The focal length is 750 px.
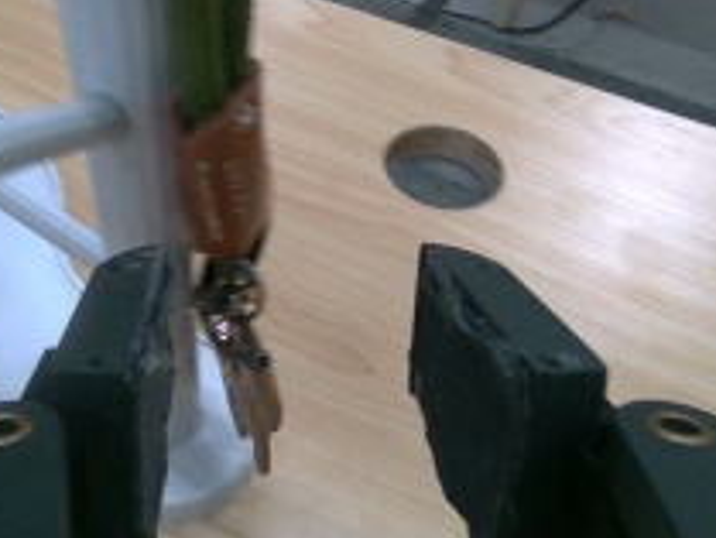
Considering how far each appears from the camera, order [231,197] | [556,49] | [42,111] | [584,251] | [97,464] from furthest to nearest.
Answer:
[556,49] → [584,251] → [231,197] → [42,111] → [97,464]

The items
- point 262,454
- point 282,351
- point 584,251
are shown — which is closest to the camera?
point 262,454

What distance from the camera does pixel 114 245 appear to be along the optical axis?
0.146 meters

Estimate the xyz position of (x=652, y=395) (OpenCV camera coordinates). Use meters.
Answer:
(0.095, 0.042, 0.263)

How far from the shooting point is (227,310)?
0.517ft

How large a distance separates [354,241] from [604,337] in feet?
0.305

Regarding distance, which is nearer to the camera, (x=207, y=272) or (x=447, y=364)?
(x=447, y=364)

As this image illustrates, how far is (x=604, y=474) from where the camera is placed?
7.4cm

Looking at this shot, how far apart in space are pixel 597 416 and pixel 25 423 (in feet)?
0.177

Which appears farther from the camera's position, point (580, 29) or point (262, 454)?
point (580, 29)

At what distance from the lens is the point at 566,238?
30.1cm

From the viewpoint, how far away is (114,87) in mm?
113

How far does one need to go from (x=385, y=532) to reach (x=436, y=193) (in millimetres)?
143

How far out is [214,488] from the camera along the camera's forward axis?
20.8cm

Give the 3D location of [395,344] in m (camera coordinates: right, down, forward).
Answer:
(0.012, 0.026, 0.261)

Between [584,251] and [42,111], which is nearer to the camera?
[42,111]

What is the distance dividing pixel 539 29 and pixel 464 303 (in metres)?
1.518

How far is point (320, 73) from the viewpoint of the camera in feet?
1.137

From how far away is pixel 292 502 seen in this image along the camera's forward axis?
8.72 inches

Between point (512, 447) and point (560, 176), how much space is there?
0.855ft

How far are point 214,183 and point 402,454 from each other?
136 millimetres

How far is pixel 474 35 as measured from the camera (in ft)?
4.816

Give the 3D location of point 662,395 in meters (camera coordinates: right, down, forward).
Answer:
(0.098, 0.042, 0.263)
